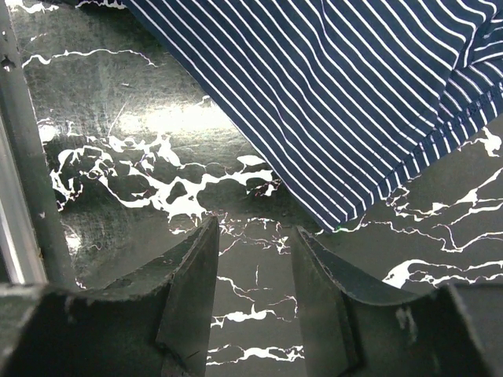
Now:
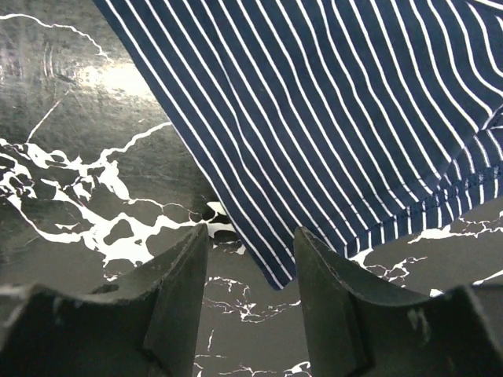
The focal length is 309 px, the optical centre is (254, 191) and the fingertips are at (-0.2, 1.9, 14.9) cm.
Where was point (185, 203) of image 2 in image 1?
[221, 160]
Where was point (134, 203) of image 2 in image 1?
[184, 168]
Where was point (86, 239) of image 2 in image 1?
[154, 201]
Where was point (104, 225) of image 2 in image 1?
[165, 188]
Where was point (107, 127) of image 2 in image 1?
[160, 114]
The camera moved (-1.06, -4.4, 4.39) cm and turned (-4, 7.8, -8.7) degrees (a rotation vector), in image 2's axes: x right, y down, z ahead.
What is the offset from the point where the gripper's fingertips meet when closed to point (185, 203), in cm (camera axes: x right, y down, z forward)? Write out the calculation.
In image 1: (221, 160)
Lens distortion: small
Without the rotation = (221, 160) rotated by (4, -7.8, 8.7) degrees = (184, 129)
Parallax in y = 129 - 203 = -74 px
Pixels from centre = 129 - 191 = -62 px
Depth = (focal length × move down - pixels from centre × move ahead) / parallax = (309 × (-4.4) - (-62) × 4.39) / (-74) = (-1359.6 - (-272.18)) / (-74) = -1087.42 / (-74) = 14.7 cm
Right of the camera = (x - centre x) × depth / focal length = (185 - 254) × 14.7 / 309 = -3.3 cm
Down from the camera = (y - centre y) × depth / focal length = (203 - 191) × 14.7 / 309 = 0.6 cm
From the fingertips = (right, down, depth) - fingertips = (-3.3, 0.6, 14.7) - (-0.2, 1.9, 14.9) = (-3.1, -1.3, -0.2) cm
Between the fingers? maybe
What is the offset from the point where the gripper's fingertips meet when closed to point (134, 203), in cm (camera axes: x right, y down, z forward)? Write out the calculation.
In image 1: (184, 168)
Lens distortion: small
Without the rotation = (184, 168) rotated by (4, -7.8, 8.7) degrees = (144, 131)
Parallax in y = 131 - 203 = -72 px
Pixels from centre = 131 - 191 = -60 px
Depth = (focal length × move down - pixels from centre × move ahead) / parallax = (309 × (-4.4) - (-60) × 4.39) / (-72) = (-1359.6 - (-263.4)) / (-72) = -1096.2 / (-72) = 15.2 cm
Right of the camera = (x - centre x) × depth / focal length = (134 - 254) × 15.2 / 309 = -5.9 cm
Down from the camera = (y - centre y) × depth / focal length = (203 - 191) × 15.2 / 309 = 0.6 cm
From the fingertips = (right, down, depth) - fingertips = (-5.9, 0.6, 15.2) - (-0.2, 1.9, 14.9) = (-5.7, -1.3, 0.3) cm
Between the fingers? no
